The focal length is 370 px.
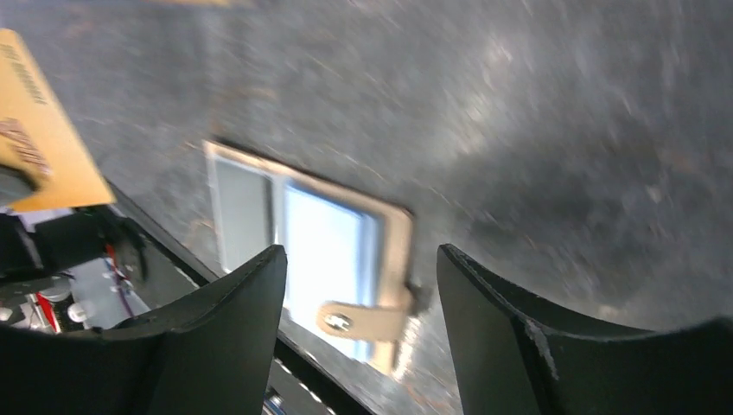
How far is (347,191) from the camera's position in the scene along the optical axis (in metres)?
0.190

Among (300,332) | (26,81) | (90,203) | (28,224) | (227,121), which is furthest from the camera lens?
(28,224)

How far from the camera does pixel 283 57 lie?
7.42 inches

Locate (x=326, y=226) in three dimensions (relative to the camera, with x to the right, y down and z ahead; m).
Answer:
(-0.021, 0.010, 0.202)

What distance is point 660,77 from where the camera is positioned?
0.102 m

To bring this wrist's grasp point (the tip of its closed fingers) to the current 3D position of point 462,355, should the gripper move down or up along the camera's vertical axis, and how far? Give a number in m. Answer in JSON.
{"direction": "down", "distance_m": 0.028}

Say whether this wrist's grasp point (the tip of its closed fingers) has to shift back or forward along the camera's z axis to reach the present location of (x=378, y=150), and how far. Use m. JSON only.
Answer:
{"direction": "forward", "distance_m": 0.020}

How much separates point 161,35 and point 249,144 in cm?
10.7

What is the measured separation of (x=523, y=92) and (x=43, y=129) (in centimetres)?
20.6

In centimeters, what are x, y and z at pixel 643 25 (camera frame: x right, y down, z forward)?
(7.6, -5.0, 10.1)

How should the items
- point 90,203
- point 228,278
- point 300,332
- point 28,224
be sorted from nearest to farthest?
point 228,278 → point 90,203 → point 300,332 → point 28,224

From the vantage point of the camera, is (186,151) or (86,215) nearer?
(186,151)

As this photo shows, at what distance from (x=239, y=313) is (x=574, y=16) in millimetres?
126

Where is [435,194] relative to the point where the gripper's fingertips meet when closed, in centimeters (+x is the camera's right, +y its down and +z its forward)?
(3.1, -2.3, 0.9)

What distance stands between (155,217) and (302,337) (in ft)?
0.687

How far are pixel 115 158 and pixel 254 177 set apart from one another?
23.9 centimetres

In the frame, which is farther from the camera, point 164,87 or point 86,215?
point 86,215

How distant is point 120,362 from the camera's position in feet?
0.160

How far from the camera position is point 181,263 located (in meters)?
0.369

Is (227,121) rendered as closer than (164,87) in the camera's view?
Yes

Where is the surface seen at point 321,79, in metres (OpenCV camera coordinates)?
(-0.020, -0.061, 0.178)

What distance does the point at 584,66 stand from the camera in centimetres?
11.2

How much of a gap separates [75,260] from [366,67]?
448 mm

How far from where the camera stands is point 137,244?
1.344ft

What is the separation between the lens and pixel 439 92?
0.470ft

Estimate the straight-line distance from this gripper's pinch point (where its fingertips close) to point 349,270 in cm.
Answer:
5.5

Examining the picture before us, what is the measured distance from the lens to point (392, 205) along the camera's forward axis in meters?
0.175
